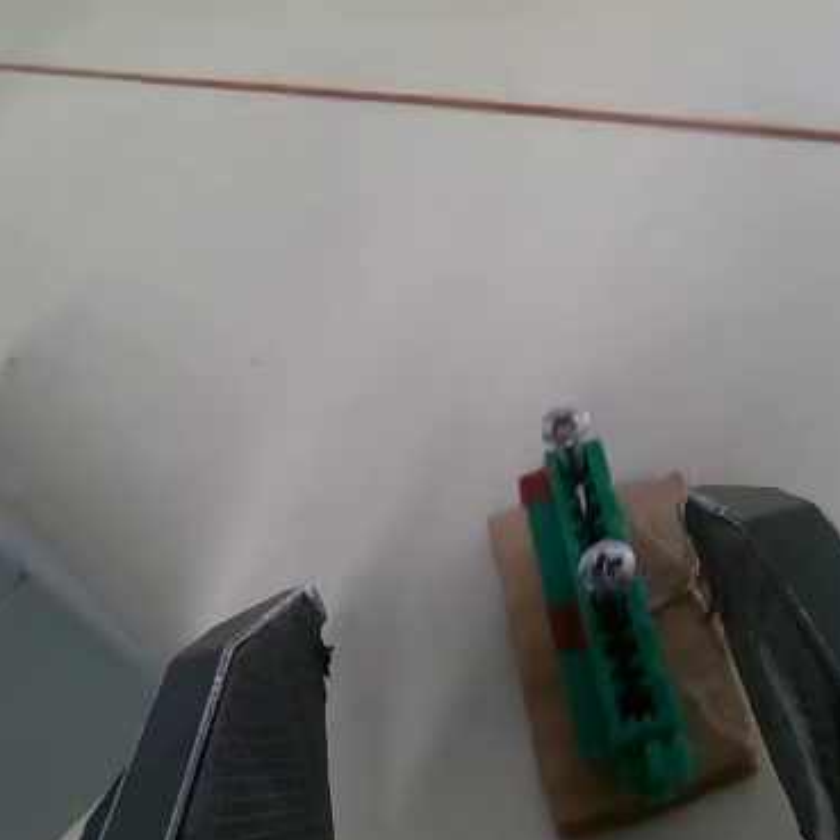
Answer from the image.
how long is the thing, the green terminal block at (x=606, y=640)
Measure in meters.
0.050 metres
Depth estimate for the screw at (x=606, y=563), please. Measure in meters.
0.104 metres
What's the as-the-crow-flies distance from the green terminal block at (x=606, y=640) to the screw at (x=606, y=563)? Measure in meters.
0.009 metres
